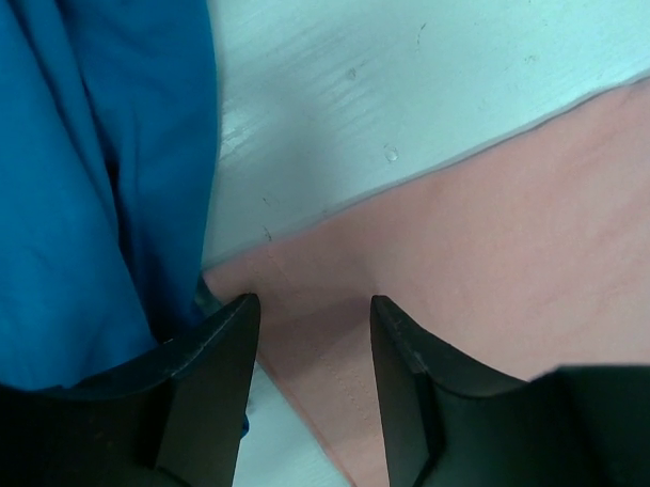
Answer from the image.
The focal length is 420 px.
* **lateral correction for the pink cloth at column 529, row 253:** right
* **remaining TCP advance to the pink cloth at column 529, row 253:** 1.9 centimeters
